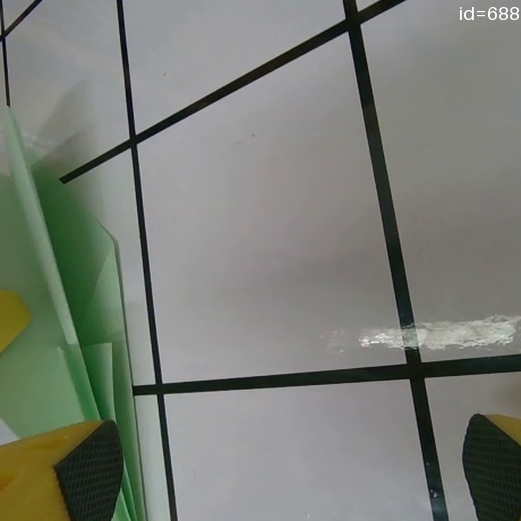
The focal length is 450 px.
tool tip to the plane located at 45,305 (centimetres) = 15.3
